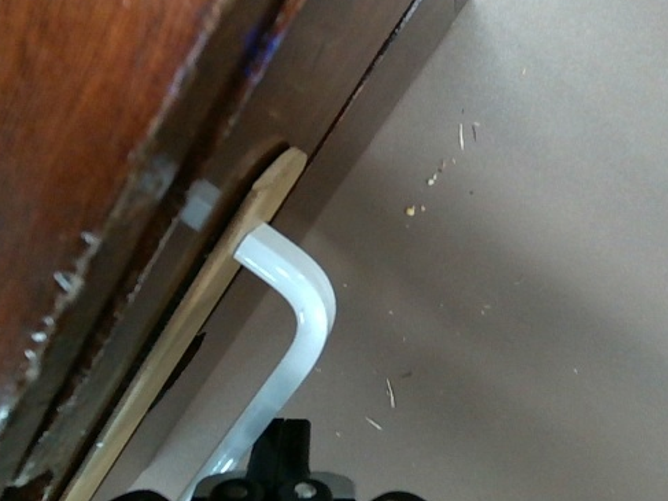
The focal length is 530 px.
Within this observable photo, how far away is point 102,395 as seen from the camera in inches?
4.43

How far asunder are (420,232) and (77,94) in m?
0.221

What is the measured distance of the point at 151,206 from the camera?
0.072m

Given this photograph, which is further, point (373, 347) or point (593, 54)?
point (373, 347)

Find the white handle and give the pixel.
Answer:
(303, 319)

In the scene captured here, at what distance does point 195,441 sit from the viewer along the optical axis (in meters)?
0.337

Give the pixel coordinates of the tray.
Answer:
(181, 346)

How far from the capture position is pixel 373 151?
26.7 centimetres

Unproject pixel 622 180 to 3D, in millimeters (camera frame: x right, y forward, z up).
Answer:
(132, 246, 32)

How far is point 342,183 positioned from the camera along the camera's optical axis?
10.78 inches

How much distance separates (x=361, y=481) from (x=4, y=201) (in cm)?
29.3

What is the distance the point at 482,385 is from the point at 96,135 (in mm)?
261

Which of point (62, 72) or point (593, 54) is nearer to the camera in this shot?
point (62, 72)

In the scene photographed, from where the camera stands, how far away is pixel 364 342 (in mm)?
294

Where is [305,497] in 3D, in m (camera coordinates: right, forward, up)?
(-0.006, 0.114, -0.053)

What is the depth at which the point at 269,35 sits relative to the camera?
67mm

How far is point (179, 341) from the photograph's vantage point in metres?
0.144

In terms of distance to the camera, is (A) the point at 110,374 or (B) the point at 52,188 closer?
(B) the point at 52,188

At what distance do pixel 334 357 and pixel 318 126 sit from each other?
19.0 cm
